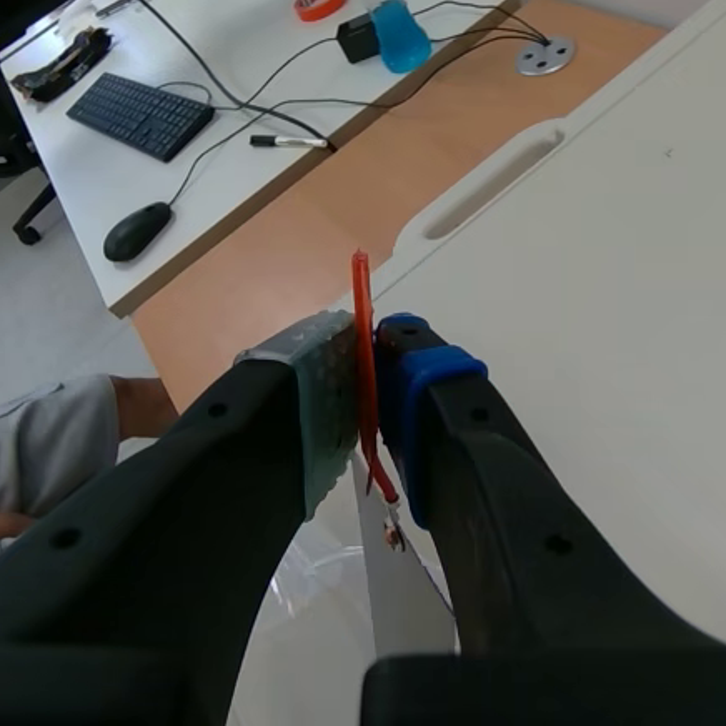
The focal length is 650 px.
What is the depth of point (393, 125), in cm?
82.6
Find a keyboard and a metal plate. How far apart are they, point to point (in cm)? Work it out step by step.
Keyboard: at (157, 122), depth ≈ 100.9 cm
Metal plate: at (538, 60), depth ≈ 79.2 cm
Offset across the image ≈ 55.8 cm
Depth offset = 100.9 - 79.2 = 21.7 cm
Straight-line distance = sqrt(offset across the image^2 + depth offset^2) = sqrt(55.8^2 + 21.7^2) = 59.9 cm
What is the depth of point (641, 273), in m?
0.316
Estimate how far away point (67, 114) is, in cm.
117.1
